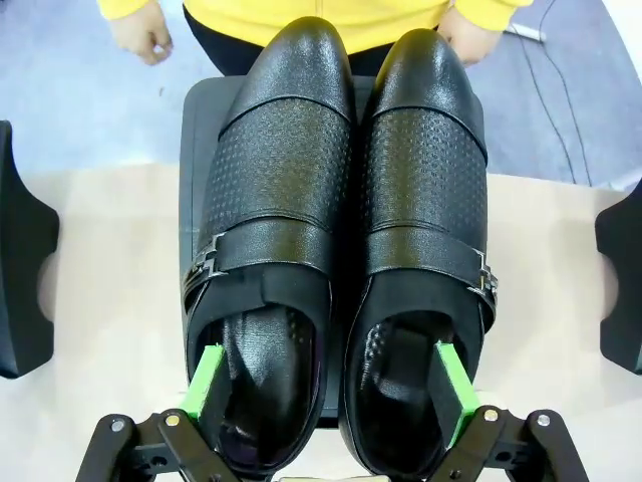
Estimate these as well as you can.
| distance the surface at [592, 387] to the surface at [396, 94] (inches) | 15 |
| far object the surface at [175, 59] vs the surface at [592, 387] | surface at [175, 59] |
| range the surface at [175, 59] to the surface at [150, 238] (inches) | 51 |
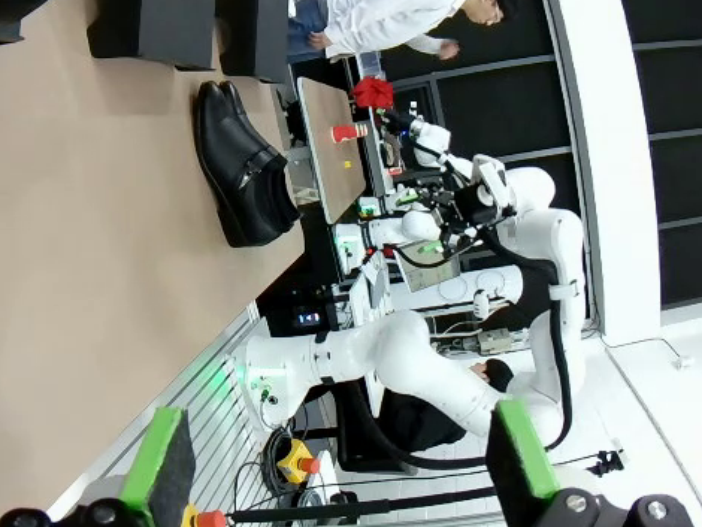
| distance the surface at [683, 156] to the surface at [15, 178] (inches) | 169 |
| far object the surface at [324, 187] vs the surface at [311, 475] | surface at [324, 187] |
| range the surface at [692, 479] to the surface at [311, 475] (inches) | 89 |
